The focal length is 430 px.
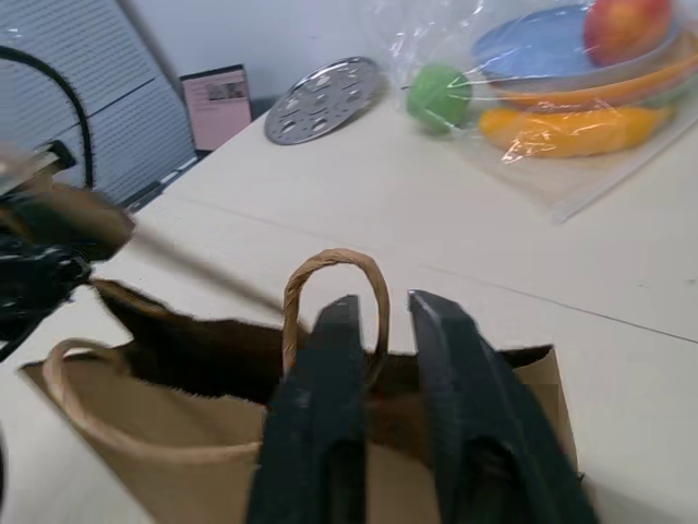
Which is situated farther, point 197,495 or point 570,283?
point 570,283

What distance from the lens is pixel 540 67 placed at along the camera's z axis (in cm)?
40.3

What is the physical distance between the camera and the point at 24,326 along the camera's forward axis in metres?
0.15

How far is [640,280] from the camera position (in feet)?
0.90

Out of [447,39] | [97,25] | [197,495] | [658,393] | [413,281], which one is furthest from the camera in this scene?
[97,25]

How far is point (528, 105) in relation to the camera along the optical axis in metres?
0.40

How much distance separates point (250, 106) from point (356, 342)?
3.063ft

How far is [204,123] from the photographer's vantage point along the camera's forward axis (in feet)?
3.45

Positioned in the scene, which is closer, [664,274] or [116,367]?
[116,367]

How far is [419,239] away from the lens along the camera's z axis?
0.38 meters

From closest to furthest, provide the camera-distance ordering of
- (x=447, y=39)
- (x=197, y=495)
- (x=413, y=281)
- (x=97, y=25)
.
1. (x=197, y=495)
2. (x=413, y=281)
3. (x=447, y=39)
4. (x=97, y=25)

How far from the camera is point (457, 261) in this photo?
0.35 m

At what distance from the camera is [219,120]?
100.5 cm

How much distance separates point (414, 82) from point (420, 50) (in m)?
0.05

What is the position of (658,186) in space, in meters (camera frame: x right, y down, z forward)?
(0.244, -0.059, 0.330)

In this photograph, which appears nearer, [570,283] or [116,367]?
[116,367]

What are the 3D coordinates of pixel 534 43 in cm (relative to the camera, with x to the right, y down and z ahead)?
(19.3, -22.1, 43.0)

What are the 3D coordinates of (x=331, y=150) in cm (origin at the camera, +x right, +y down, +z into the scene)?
(-1.6, -15.0, 57.8)

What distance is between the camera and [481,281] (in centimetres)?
32.5

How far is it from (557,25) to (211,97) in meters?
0.77

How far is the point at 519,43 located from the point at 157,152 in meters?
0.98

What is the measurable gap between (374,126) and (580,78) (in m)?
0.27

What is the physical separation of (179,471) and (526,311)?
0.24 m
